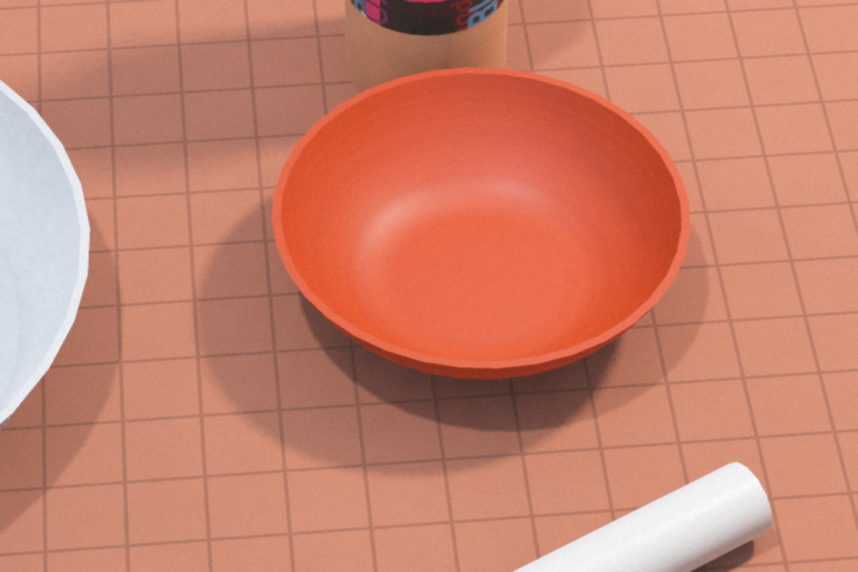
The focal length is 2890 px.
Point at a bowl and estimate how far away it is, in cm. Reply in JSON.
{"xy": [481, 221], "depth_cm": 102.5}
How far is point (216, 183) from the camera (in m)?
1.042
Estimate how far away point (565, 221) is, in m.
1.023
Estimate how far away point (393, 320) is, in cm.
99.2
